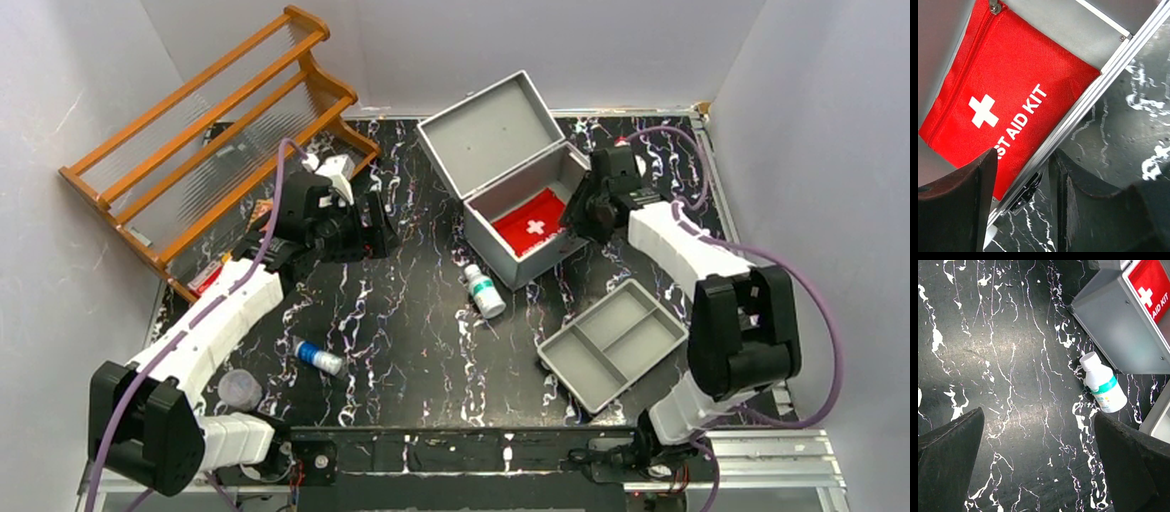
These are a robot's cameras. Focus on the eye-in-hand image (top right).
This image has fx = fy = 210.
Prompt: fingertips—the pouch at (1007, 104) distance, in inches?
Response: 2.5 inches

